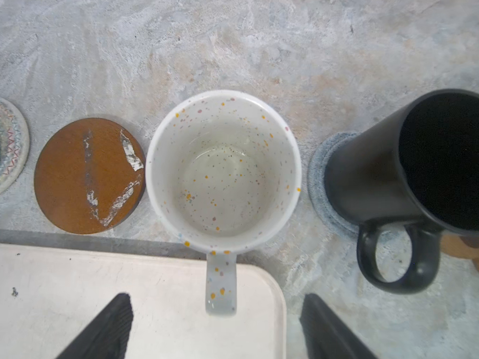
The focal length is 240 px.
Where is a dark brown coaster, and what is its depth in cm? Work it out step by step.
Pixel: (89, 172)
Edges: (89, 118), (89, 233)
Apparent size = 233 − 118 = 115 px
Actual size ≈ 10.8 cm
Depth = focal length × actual size ÷ apparent size = 240 × 10.8 ÷ 115 = 22.5 cm
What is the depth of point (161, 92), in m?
0.260
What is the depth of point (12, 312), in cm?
22.1
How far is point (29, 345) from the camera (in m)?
0.216
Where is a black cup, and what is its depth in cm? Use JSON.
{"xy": [438, 170], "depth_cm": 19.2}
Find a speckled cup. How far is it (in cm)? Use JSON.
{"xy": [224, 173], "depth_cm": 22.5}
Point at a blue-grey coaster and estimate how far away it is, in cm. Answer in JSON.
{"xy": [334, 221], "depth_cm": 22.7}
